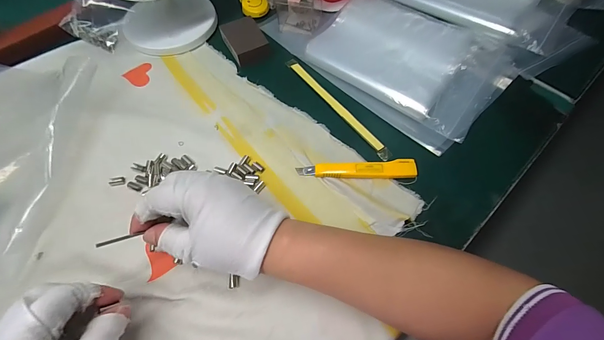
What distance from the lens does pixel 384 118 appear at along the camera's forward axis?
37.7 centimetres

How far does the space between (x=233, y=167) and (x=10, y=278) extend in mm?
231

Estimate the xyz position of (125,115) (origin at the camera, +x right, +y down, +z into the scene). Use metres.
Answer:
(-0.218, -0.068, 0.381)

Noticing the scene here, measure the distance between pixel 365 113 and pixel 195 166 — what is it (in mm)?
221

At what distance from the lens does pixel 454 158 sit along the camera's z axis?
349mm

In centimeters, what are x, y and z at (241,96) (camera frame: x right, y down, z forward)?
(-7.9, -9.8, 40.0)

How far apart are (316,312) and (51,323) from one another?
0.626 ft

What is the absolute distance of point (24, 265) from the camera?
308 mm

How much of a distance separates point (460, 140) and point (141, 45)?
1.511ft

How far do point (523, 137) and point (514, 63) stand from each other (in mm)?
106

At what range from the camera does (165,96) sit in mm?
401

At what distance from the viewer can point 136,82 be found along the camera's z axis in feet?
1.36

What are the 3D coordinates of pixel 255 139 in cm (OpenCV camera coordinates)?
(-5.5, -3.7, 36.6)

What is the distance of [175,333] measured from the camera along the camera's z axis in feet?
0.90

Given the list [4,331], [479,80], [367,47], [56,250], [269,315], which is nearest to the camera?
[4,331]

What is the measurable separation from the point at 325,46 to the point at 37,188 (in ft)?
1.24

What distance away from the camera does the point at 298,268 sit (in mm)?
237

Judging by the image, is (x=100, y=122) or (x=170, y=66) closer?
(x=100, y=122)

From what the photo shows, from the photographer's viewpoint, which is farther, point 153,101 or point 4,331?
point 153,101

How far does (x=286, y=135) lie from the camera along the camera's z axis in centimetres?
36.8

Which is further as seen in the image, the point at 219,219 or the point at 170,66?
the point at 170,66

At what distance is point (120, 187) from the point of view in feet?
1.13

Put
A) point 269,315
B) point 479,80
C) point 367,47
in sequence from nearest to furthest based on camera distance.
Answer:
point 269,315 < point 479,80 < point 367,47
